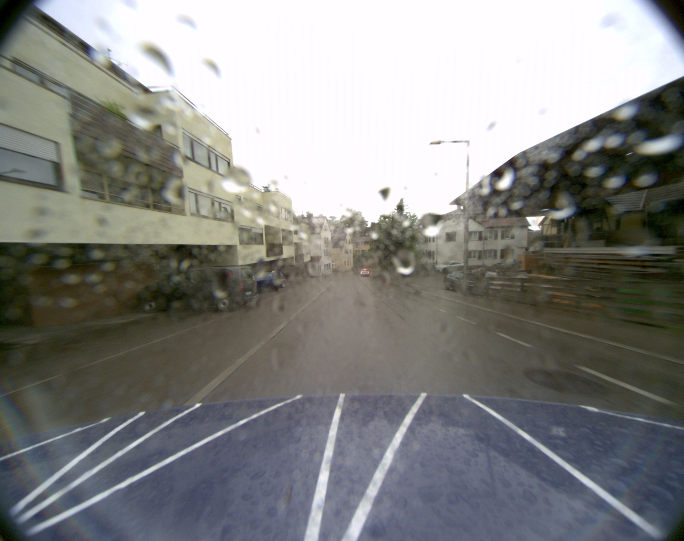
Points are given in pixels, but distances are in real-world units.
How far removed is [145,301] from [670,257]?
19003mm

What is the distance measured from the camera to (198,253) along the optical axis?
50.4 ft

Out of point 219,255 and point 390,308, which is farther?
point 219,255

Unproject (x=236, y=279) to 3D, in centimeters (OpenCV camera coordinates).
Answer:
(-426, 24, 959)

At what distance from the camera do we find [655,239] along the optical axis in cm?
1962

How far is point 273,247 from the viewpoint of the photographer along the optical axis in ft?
69.6

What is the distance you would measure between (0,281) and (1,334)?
1.52 meters

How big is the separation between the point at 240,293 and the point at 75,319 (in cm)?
524

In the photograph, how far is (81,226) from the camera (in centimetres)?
687

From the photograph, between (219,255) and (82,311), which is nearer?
(82,311)

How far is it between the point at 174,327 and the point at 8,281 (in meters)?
4.53

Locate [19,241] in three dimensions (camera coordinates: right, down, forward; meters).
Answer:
(-7.57, -0.74, 5.61)

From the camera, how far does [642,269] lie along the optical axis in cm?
859

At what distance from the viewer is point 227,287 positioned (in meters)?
9.54

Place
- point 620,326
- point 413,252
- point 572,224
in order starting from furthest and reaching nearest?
point 413,252, point 572,224, point 620,326

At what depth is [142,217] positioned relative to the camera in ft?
28.8

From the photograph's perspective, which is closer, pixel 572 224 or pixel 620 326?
pixel 620 326

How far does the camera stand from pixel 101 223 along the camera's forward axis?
24.2 feet

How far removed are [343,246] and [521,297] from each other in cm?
5503

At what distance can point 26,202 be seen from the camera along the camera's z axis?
576 centimetres

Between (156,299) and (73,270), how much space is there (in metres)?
2.49

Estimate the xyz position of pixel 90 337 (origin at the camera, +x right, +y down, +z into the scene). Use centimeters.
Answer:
(-715, 183, 680)

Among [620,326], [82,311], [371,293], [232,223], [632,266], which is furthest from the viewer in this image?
[371,293]
